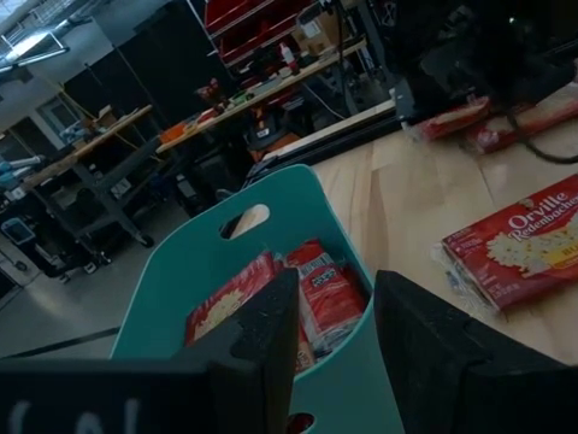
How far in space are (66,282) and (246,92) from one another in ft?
8.485

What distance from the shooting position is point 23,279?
4.195 m

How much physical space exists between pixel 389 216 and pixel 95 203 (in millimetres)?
3772

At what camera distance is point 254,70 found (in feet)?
11.110

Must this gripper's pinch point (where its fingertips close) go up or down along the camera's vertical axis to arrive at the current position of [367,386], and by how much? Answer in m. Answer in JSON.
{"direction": "down", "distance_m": 0.063}

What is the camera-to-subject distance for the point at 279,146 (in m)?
2.892

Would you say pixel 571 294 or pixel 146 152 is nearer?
pixel 571 294

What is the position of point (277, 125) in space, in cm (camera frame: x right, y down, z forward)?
(-8.4, -68.3, 294.7)

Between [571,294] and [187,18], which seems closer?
[571,294]

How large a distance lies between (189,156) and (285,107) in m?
0.896

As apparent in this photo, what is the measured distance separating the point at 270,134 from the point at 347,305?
2703 mm

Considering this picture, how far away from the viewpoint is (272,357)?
0.215 ft

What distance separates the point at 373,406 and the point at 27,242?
4.220 meters

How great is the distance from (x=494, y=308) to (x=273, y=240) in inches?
9.28

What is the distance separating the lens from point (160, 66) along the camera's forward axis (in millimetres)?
3994

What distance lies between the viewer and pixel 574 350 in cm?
23.3

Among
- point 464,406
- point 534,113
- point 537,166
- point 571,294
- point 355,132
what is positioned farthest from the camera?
point 355,132

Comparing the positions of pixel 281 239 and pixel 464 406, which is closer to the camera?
pixel 464 406

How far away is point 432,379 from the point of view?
0.069 m

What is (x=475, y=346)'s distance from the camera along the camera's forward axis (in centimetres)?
6.2

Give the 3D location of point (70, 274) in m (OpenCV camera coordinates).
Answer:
(-2.170, 0.569, 3.952)

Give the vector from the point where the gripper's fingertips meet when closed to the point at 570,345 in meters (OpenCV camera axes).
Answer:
(0.164, 0.062, 0.129)

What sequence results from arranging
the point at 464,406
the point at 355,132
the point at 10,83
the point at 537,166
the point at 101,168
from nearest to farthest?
the point at 464,406 < the point at 537,166 < the point at 355,132 < the point at 101,168 < the point at 10,83

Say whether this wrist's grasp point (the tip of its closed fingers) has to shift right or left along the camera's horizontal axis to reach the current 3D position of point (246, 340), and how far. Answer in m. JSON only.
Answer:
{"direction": "left", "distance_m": 0.022}

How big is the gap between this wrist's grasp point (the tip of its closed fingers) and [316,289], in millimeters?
235

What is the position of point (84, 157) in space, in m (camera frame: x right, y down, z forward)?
(-1.899, -0.555, 3.713)

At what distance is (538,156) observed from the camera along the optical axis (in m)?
0.406
